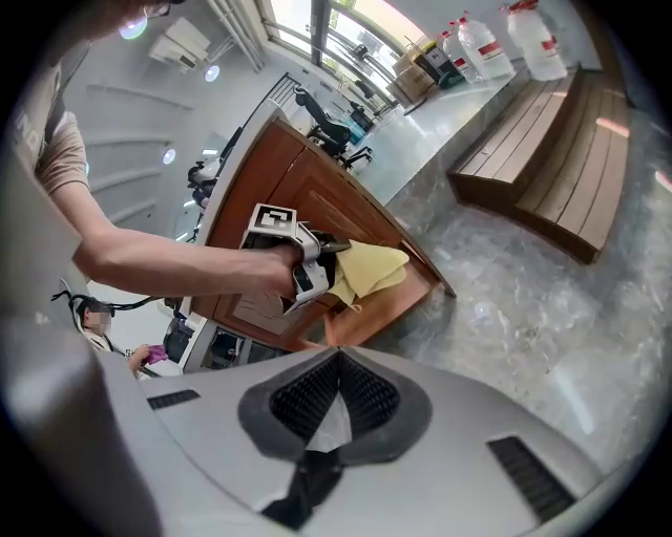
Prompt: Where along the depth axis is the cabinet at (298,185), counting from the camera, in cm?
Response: It's about 26.9 centimetres away.

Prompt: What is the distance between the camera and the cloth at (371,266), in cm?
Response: Its depth is about 31.9 centimetres.

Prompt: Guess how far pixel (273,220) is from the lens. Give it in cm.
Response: It's about 21.0 centimetres away.

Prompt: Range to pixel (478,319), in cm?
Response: The depth is 43.0 centimetres.

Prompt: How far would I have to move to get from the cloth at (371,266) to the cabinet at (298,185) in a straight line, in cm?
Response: About 21.3 centimetres apart.

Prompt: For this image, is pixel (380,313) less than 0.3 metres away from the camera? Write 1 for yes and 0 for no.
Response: 0

